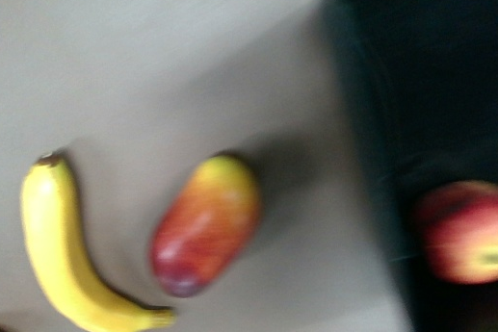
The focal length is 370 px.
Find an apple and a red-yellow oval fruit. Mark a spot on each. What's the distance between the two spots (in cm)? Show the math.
Apple: at (475, 231), depth ≈ 24.1 cm
Red-yellow oval fruit: at (204, 227), depth ≈ 25.8 cm
Difference in the image plane ≈ 17.7 cm
Depth difference = 25.8 − 24.1 = 1.7 cm
Distance = √(difference in the image plane² + depth difference²) = √(17.7² + 1.7²) = 17.8 cm
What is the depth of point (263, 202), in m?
0.304
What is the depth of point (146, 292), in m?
0.359
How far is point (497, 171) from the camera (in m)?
0.280
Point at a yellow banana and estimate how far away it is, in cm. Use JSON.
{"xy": [69, 254], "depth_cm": 31.0}
